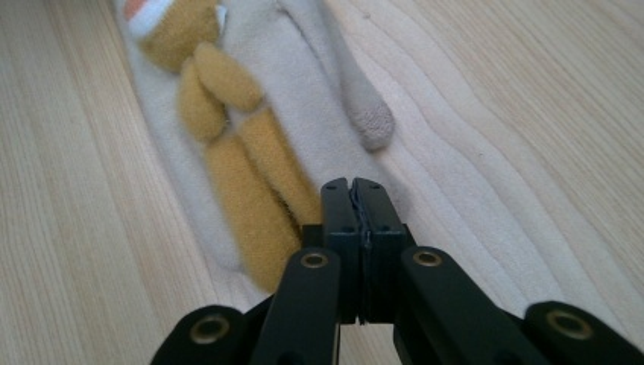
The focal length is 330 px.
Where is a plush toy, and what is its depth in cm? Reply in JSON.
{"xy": [269, 175], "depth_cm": 13.4}
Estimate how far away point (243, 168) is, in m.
0.137
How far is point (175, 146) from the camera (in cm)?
15.4
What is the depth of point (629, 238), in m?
0.136
